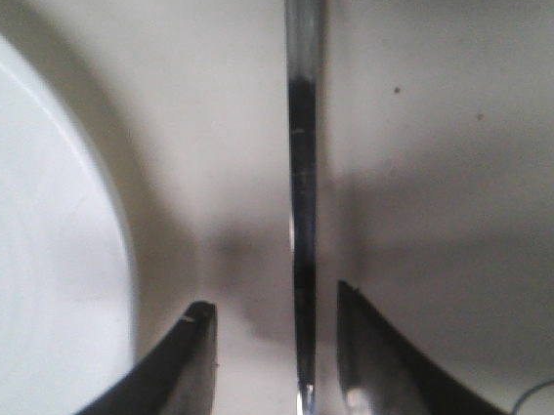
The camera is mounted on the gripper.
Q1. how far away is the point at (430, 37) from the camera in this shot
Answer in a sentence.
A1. The point at (430, 37) sits about 12.4 centimetres away.

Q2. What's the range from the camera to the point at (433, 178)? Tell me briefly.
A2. 13.0 centimetres, roughly.

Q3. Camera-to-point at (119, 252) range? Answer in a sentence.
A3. It's roughly 13.0 centimetres from the lens.

